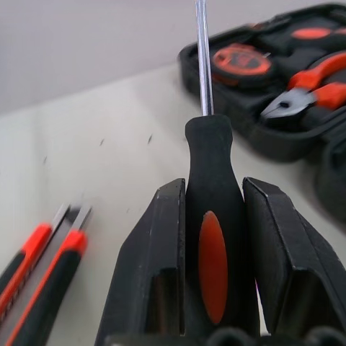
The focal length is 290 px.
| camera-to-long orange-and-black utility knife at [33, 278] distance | 14.5 centimeters |
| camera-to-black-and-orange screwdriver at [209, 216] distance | 8.5 centimeters |
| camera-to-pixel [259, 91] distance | 21.9 centimeters |
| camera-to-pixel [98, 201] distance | 17.9 centimeters |
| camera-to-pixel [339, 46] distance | 26.2 centimeters |
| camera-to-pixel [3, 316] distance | 13.2 centimeters |
